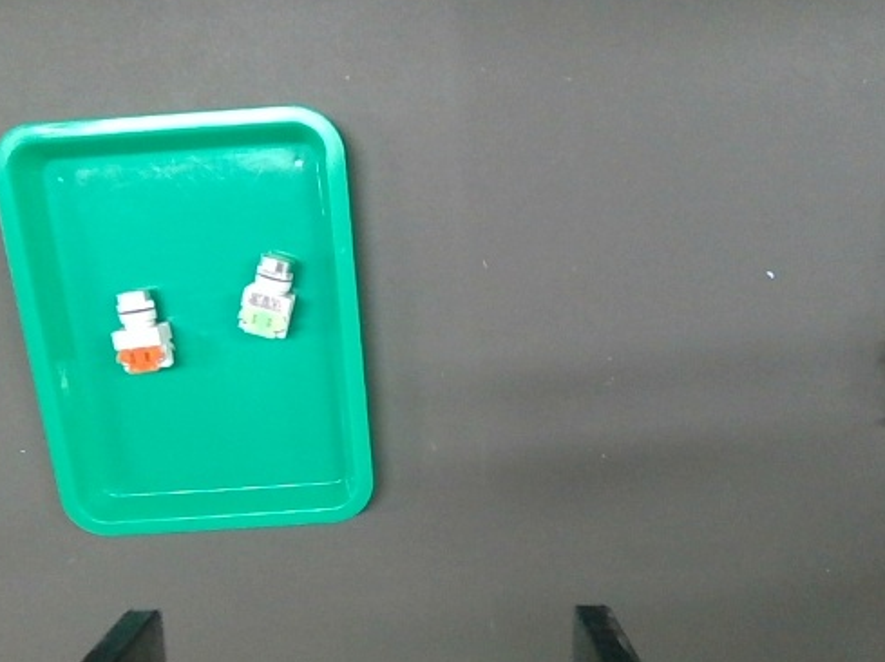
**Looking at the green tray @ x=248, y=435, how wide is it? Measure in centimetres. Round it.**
26 cm, roughly.

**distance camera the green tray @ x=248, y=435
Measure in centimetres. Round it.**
That's 60 cm.

